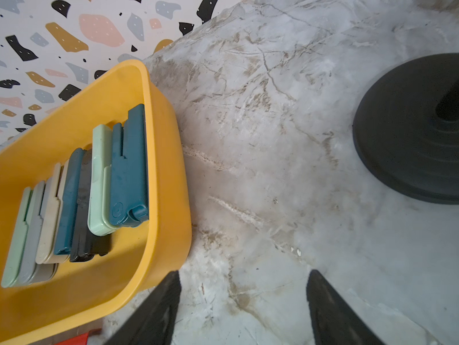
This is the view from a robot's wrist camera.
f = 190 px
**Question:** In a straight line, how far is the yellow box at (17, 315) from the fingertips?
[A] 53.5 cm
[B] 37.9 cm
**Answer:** B

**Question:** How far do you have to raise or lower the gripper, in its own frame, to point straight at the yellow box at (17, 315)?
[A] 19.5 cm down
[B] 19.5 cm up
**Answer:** A

